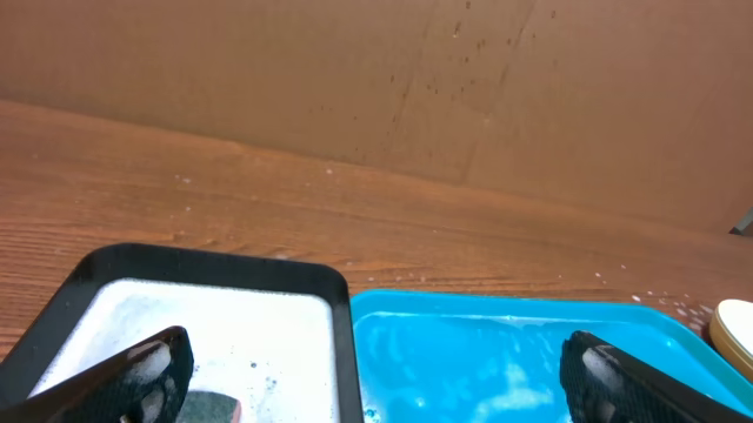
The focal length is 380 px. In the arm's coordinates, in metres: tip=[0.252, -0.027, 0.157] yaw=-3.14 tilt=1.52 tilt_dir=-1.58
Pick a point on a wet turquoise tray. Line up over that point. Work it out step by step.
Wet turquoise tray: at (459, 351)
Going straight down, the gripper lands: below the picture
Offset right in the picture: about 0.118 m
Offset up in the picture: about 0.162 m
Picture right, in the arm's axes = (cos(yaw), sin(yaw)) = (cos(-3.14), sin(-3.14)) = (-1.000, -0.002)
Picture up, in the arm's axes = (-sin(yaw), cos(yaw)) = (0.002, -1.000)
Move = offset right * picture right + offset up * picture up = 0.118 * (-1.000, -0.002) + 0.162 * (0.002, -1.000) = (-0.118, -0.162) m
Target = tip + move = (0.252, -0.027) + (-0.118, -0.162) = (0.134, -0.189) m
Length of the move = sqrt((-0.118)^2 + (-0.162)^2) = 0.200 m
Lined up to begin with (within 0.02 m)? 0.200 >= 0.02, so no
